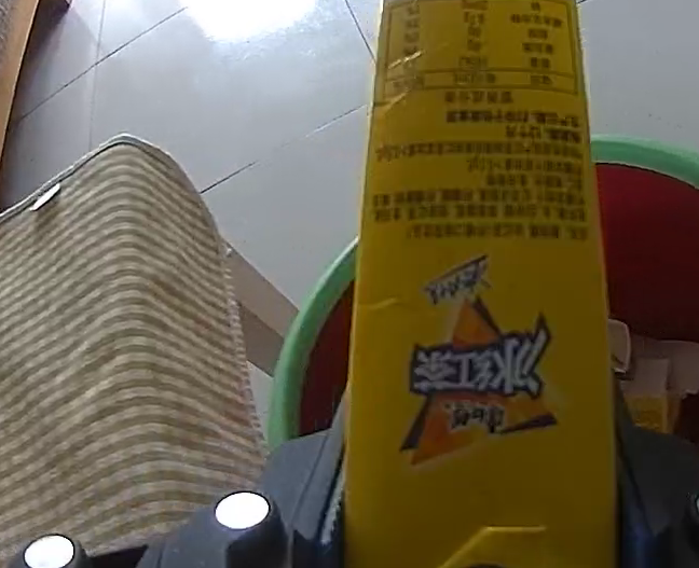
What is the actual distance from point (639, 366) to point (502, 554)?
0.320 m

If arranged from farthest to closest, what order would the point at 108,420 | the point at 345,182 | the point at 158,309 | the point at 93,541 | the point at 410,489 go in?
the point at 345,182 > the point at 158,309 > the point at 108,420 > the point at 93,541 > the point at 410,489

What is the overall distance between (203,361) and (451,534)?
1.026 ft

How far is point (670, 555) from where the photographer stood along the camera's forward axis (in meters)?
0.070

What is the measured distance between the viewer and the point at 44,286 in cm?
39.2

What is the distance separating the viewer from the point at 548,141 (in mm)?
97

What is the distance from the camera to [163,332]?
14.10 inches

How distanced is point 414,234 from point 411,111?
0.85 inches

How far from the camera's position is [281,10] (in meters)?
1.235

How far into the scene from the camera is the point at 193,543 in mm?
80

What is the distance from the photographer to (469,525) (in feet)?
0.270

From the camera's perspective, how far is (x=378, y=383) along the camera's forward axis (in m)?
0.092

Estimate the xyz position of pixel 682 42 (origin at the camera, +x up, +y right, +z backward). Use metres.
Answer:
(0.344, 0.468, -0.816)

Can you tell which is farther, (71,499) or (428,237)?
(71,499)

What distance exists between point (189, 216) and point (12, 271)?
0.134 metres

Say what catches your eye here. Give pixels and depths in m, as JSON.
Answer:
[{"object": "yellow drink carton", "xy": [483, 295], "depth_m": 0.092}]

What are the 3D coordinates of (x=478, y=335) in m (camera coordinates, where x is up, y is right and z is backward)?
(-0.007, 0.018, -0.090)

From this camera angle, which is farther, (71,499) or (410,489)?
(71,499)
